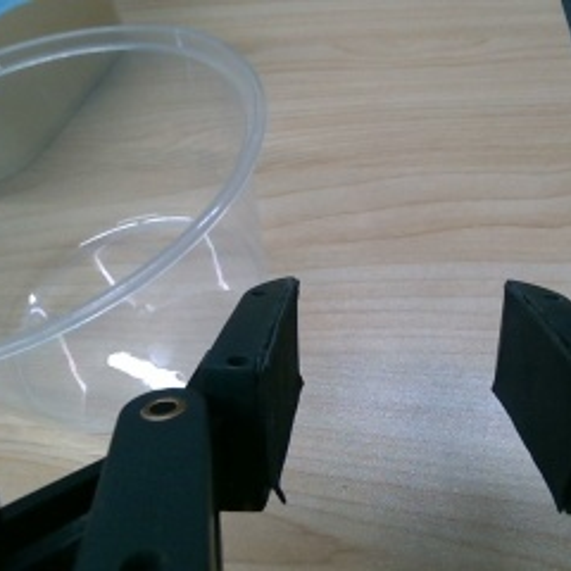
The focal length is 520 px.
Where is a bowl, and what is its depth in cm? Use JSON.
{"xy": [60, 258], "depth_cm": 19.5}
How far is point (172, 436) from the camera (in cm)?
6.2
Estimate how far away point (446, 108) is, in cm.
22.6
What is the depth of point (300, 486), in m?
0.14
